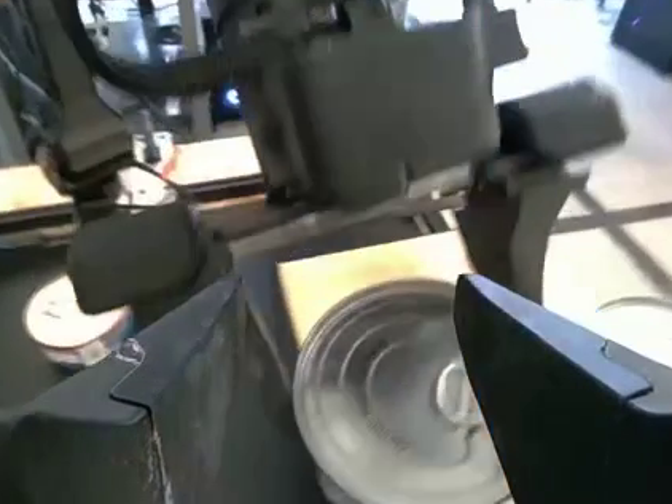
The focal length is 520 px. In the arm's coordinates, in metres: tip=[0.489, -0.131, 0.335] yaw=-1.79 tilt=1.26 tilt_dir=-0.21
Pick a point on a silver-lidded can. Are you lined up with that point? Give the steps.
Silver-lidded can: pixel (403, 393)
Spot straight below the gripper: below the picture
Offset right in the picture ≈ 0.017 m
Offset up in the picture ≈ 0.017 m
Picture right, in the arm's axes = (cos(yaw), sin(yaw)) = (cos(-1.79), sin(-1.79)) = (-0.217, -0.976)
Picture up, in the arm's axes = (-sin(yaw), cos(yaw)) = (0.976, -0.217)
Move = offset right * picture right + offset up * picture up = 0.017 * (-0.217, -0.976) + 0.017 * (0.976, -0.217) = (0.013, -0.020) m
Target = tip + move = (0.489, -0.131) + (0.013, -0.020) = (0.502, -0.151) m
Distance to move = sqrt(0.013^2 + (-0.020)^2) = 0.024 m
Lined up (within 0.02 m)? 0.024 >= 0.02, so no
